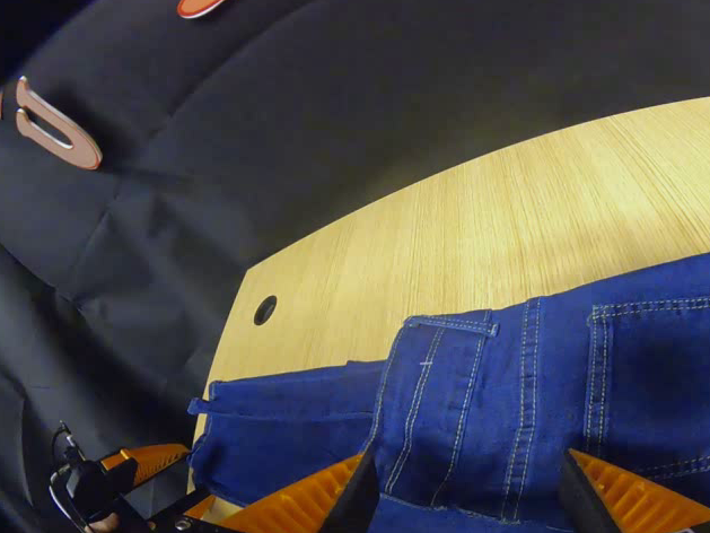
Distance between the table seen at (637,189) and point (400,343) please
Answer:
26.2 cm
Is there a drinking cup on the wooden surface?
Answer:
No, there is no cup on the wooden surface.
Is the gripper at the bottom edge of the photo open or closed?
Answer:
It is open.
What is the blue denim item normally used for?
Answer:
It is normally worn as clothing.
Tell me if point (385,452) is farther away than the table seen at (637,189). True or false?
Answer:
False
